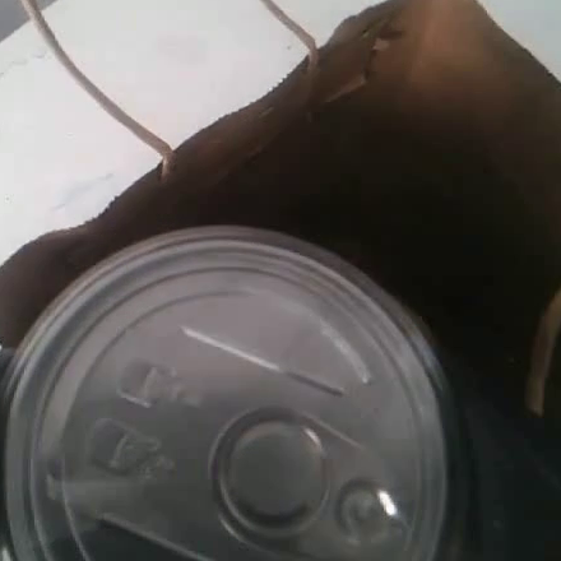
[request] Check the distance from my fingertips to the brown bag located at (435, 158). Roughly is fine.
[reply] 24 cm
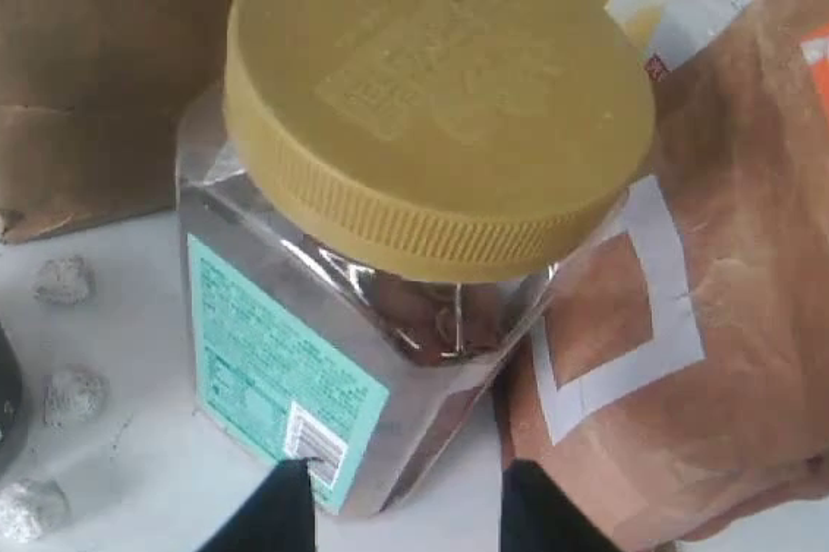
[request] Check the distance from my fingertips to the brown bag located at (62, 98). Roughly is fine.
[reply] 18 cm
